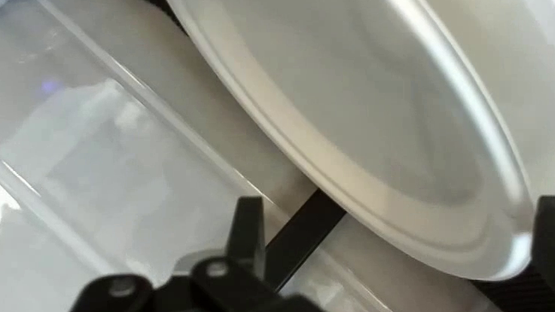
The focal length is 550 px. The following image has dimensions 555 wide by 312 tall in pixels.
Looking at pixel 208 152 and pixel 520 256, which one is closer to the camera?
pixel 520 256

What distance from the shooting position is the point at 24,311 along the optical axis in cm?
35.9

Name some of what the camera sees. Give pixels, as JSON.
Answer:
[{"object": "dish", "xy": [535, 63]}]

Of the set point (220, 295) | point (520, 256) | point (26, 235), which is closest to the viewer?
point (220, 295)

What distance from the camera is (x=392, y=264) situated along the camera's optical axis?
390 millimetres

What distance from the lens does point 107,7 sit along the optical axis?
40.6 centimetres

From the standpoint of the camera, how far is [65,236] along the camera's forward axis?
1.219ft

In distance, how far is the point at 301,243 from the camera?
1.213ft

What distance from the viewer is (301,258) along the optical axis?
36.9cm

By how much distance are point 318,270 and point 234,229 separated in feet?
0.827

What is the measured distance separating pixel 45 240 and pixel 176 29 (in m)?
0.172

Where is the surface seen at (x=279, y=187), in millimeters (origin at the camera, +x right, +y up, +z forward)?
(2, -22, 390)

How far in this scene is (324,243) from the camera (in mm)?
382

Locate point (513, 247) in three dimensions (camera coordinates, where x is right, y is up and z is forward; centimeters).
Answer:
(8.0, -3.1, 18.5)

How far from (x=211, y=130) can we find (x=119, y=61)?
0.083 meters

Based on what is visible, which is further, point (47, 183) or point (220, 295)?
point (47, 183)

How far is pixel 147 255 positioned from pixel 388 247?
0.166m

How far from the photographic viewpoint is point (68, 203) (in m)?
0.376
